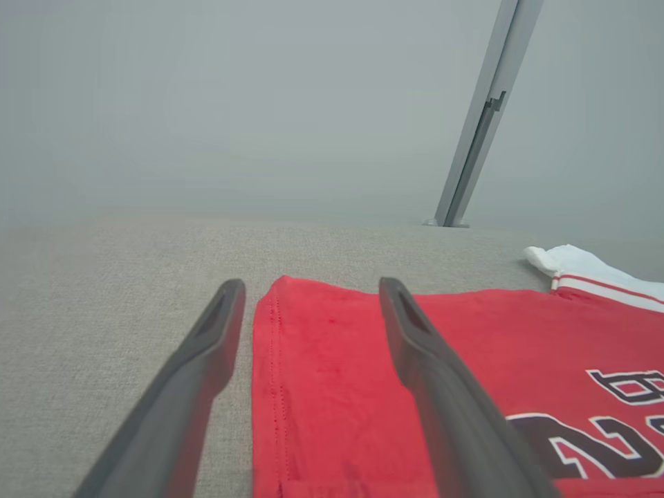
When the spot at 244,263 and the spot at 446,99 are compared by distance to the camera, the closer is the spot at 244,263.
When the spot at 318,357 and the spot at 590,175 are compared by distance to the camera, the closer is the spot at 318,357.
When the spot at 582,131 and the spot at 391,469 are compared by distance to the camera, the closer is the spot at 391,469.
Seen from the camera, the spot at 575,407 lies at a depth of 206 mm.
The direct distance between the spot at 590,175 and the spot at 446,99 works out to 386 mm.
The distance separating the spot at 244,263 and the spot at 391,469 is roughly 206 mm.
